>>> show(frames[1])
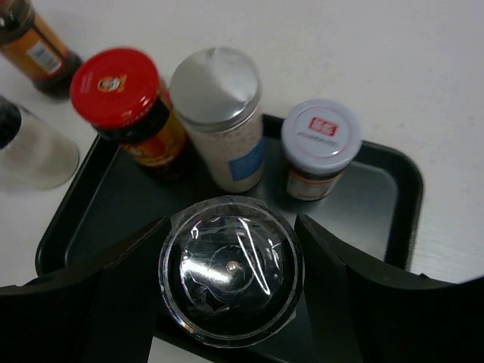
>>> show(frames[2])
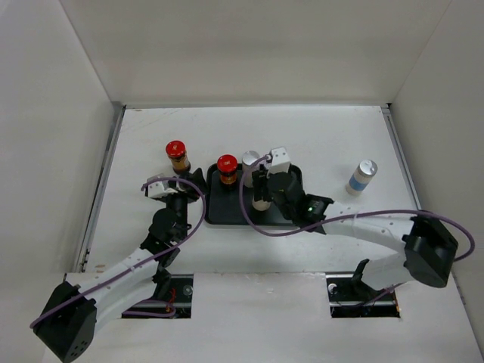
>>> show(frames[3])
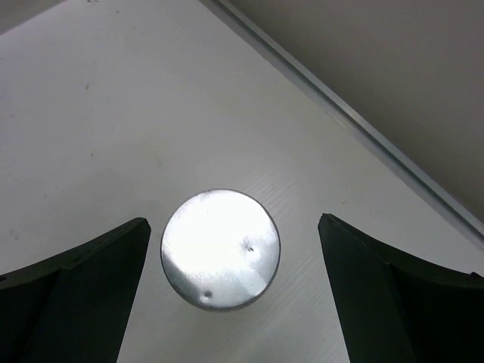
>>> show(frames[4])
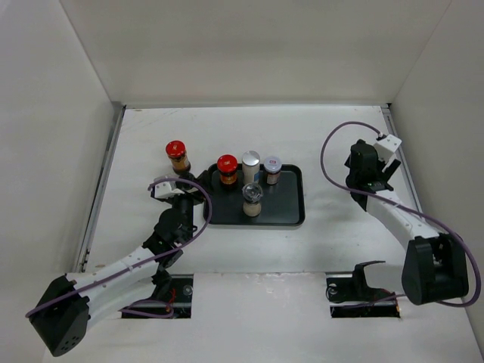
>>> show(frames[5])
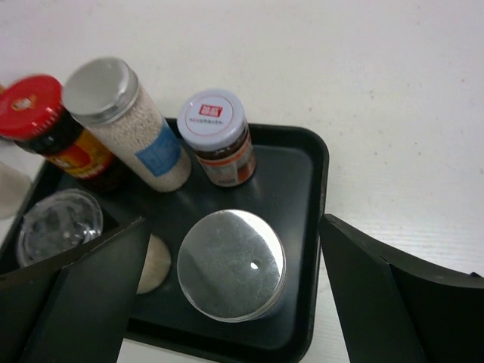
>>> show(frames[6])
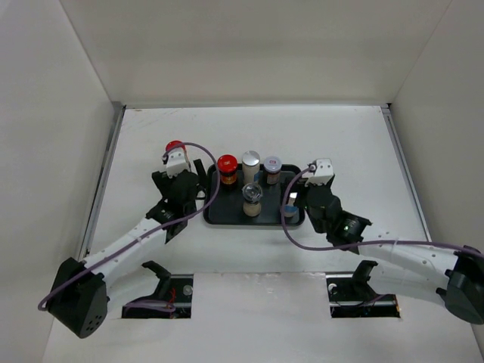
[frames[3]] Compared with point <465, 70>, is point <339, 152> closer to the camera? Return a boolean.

false

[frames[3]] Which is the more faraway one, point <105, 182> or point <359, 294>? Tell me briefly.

Of point <105, 182> and point <359, 294>, the one sitting further away is point <105, 182>.

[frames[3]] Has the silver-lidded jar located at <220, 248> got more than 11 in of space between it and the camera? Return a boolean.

false

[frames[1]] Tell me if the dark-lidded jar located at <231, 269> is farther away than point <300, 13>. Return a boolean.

false

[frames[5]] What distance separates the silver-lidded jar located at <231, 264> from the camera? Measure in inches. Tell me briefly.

In camera coordinates, the silver-lidded jar located at <231, 264> has a depth of 6.1 in.

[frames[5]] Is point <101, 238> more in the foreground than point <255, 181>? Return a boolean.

true

